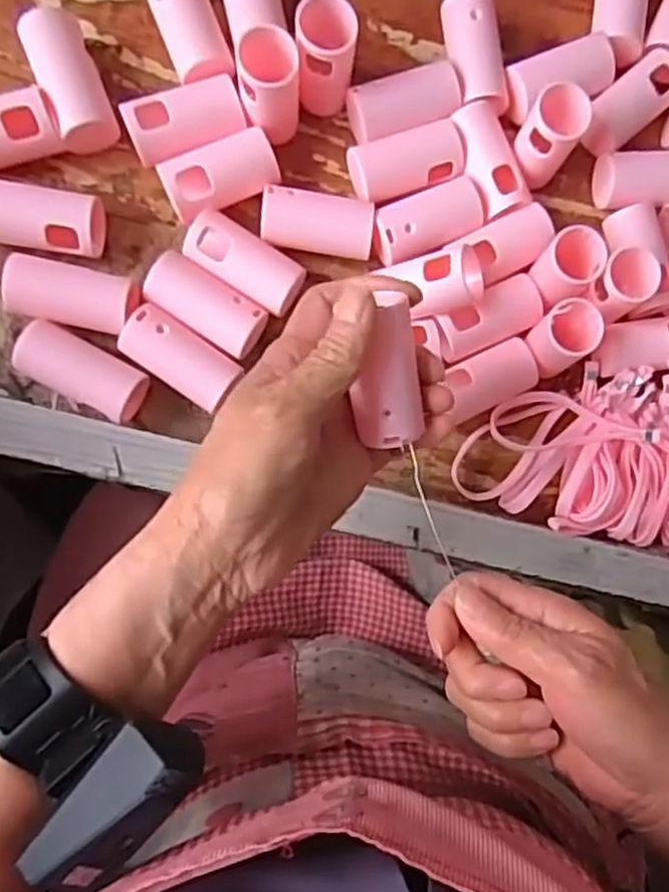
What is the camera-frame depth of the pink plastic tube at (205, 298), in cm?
40.0
